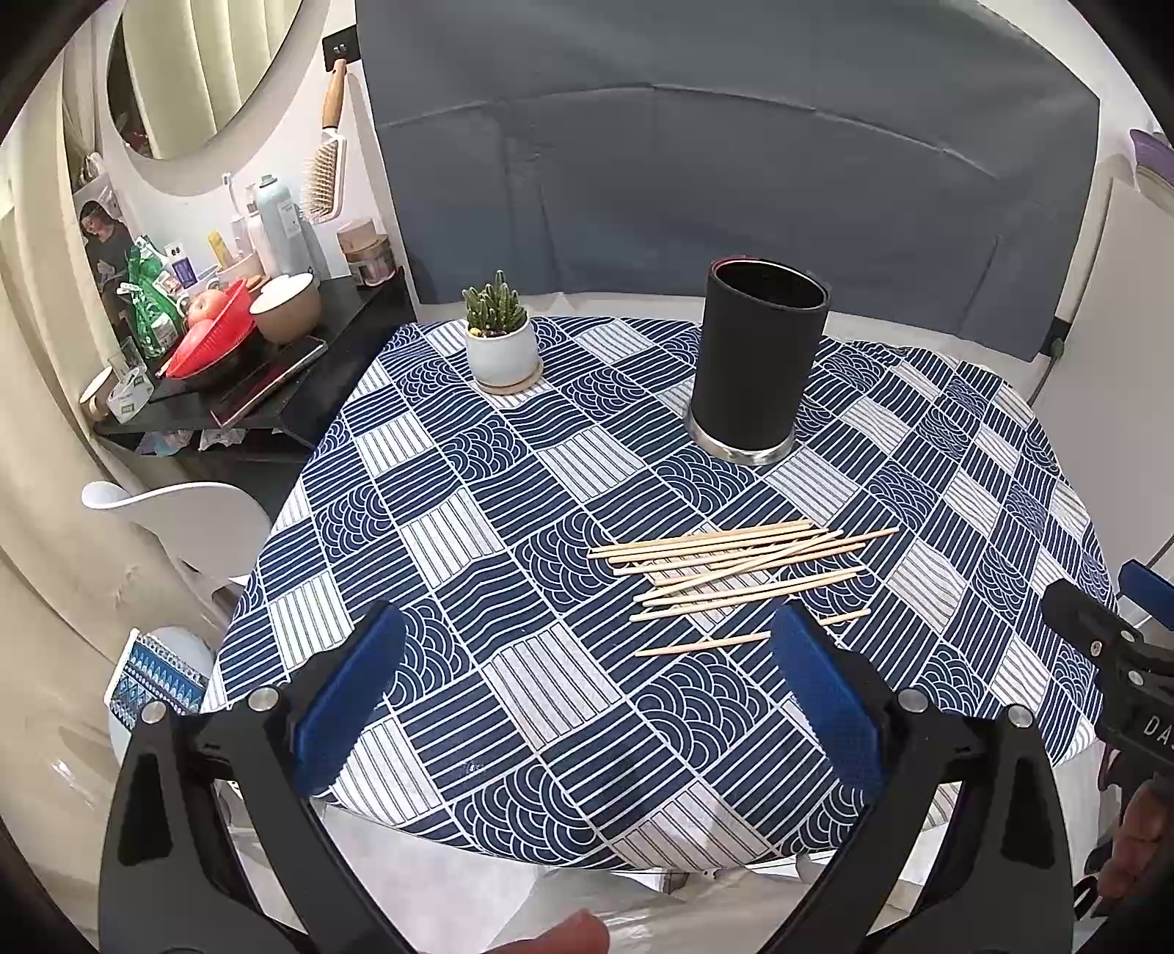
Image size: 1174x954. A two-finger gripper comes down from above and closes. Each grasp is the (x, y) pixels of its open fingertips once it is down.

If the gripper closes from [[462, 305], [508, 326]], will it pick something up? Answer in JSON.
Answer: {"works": true}

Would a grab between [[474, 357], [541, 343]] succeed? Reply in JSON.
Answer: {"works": false, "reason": "slips"}

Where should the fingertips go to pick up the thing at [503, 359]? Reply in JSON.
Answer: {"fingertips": [[464, 320], [526, 304]]}

